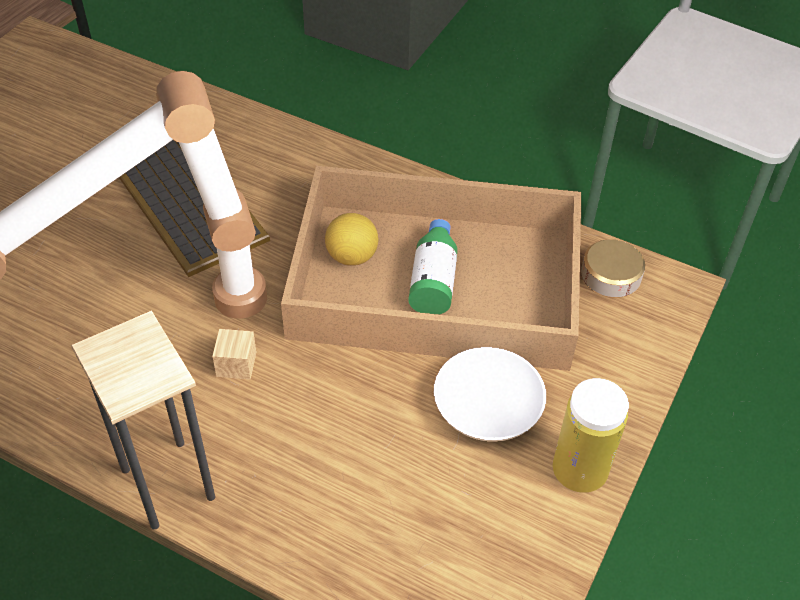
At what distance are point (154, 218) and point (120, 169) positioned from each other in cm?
35.8

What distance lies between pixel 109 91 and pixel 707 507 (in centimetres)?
149.4

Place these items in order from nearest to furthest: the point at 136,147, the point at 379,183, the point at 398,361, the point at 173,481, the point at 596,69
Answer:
the point at 136,147 < the point at 173,481 < the point at 398,361 < the point at 379,183 < the point at 596,69

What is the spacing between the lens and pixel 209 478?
120.9 cm

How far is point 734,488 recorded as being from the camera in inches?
90.61

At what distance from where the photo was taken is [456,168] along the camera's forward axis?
2937 millimetres

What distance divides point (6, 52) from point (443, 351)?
963 mm

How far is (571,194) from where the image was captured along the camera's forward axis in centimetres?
148.1

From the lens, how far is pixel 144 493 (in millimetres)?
1156

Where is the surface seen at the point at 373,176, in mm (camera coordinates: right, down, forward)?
(-38, -176, 1498)

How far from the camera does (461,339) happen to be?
135.4 centimetres

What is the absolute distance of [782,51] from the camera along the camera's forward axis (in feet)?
8.383

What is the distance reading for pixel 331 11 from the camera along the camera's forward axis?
10.465ft

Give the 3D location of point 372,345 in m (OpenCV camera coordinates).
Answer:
(-0.036, 0.060, 1.388)

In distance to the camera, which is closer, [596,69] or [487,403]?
[487,403]

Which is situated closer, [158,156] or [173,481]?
[173,481]

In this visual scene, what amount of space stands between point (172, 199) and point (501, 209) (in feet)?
1.581

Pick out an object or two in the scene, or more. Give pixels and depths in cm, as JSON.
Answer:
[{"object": "can", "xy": [613, 268], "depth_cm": 144.7}, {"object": "bottle", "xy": [433, 270], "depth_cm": 140.3}]
